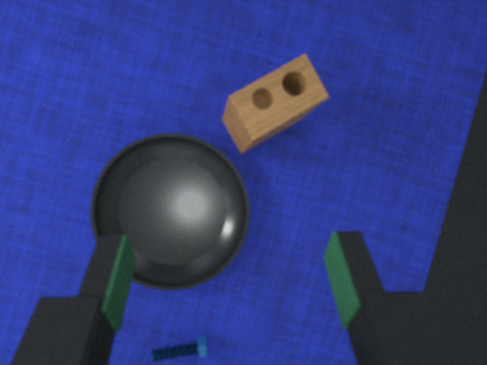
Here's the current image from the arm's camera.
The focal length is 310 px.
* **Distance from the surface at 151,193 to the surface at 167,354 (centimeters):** 15.8
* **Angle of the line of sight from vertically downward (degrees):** 9
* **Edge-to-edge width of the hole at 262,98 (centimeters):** 1.7
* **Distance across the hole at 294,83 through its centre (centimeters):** 2.0
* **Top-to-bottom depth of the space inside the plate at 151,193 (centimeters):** 1.8
